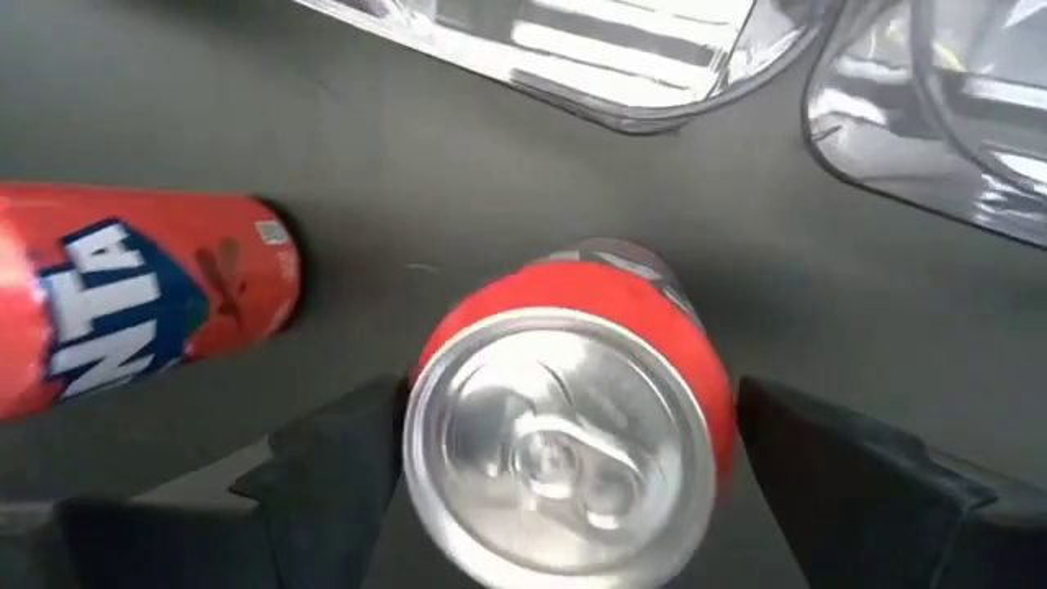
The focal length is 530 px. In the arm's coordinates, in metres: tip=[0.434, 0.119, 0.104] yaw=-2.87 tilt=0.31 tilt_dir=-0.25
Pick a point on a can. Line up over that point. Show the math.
Can: at (568, 426)
Where the gripper would land: (576, 386)
Error right in the image: about 0.002 m
Error up in the image: about 0.001 m
Image right, in the arm's axes = (cos(yaw), sin(yaw)) = (cos(-2.87), sin(-2.87)) = (-0.963, -0.268)
Image up, in the arm's axes = (-sin(yaw), cos(yaw)) = (0.268, -0.963)
Move = error right * image right + error up * image up = 0.002 * (-0.963, -0.268) + 0.001 * (0.268, -0.963) = (-0.002, -0.001) m
Goal = tip + move = (0.434, 0.119) + (-0.002, -0.001) = (0.432, 0.118) m
Length of the move = sqrt((-0.002)^2 + (-0.001)^2) = 0.002 m
Lined up already (within 0.02 m)? 0.002 < 0.02, so yes
